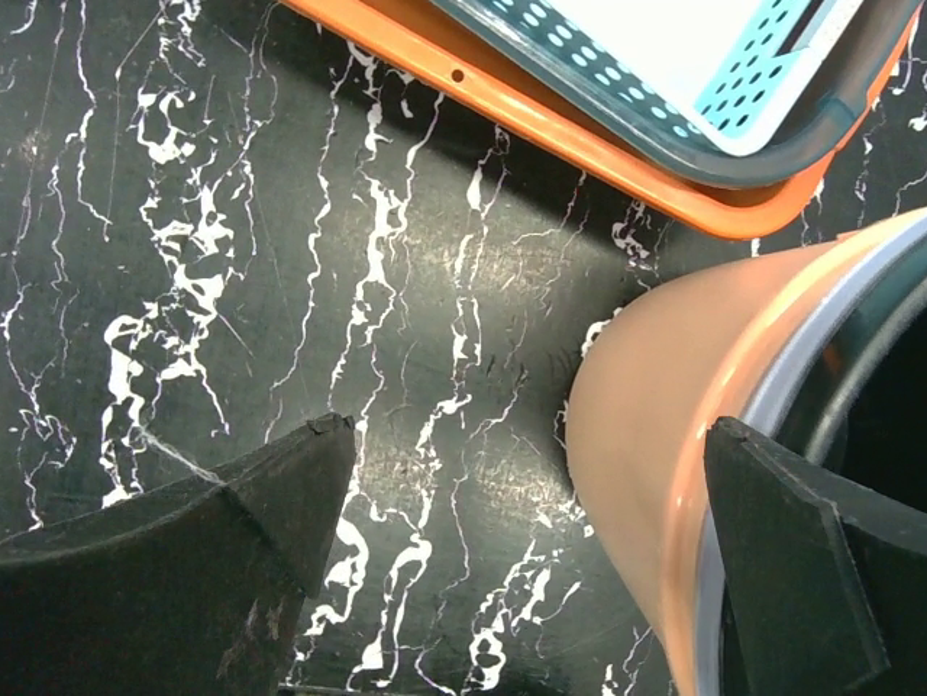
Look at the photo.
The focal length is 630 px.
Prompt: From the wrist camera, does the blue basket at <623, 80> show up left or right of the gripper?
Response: right

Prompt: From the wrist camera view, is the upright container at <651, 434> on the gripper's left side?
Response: no

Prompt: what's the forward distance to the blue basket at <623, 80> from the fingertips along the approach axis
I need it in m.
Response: about 0.186 m

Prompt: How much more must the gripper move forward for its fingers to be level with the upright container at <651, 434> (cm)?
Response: about 4.6 cm

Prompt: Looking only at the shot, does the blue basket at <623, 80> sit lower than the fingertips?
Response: no

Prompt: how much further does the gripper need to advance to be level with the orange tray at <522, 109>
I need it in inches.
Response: about 7.9 in

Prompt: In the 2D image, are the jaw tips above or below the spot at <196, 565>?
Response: above

